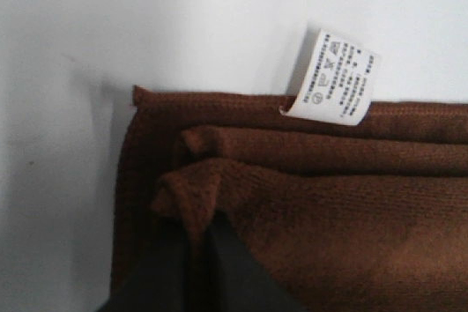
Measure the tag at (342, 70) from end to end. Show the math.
Real size ≈ 2.7 cm
Opposite edges: (322, 121), (354, 43)
Size in pixels = √((354 - 322)² + (121 - 43)²) = 84 px
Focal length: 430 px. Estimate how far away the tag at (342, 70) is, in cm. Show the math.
Depth = focal length × real size / size in pixels = 430 × 2.7 / 84 = 13.8 cm
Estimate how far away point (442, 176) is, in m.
0.152
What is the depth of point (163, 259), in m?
0.090
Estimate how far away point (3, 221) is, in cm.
11.5
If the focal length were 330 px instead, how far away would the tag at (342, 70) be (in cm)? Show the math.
Depth = focal length × real size / size in pixels = 330 × 2.7 / 84 = 10.6 cm
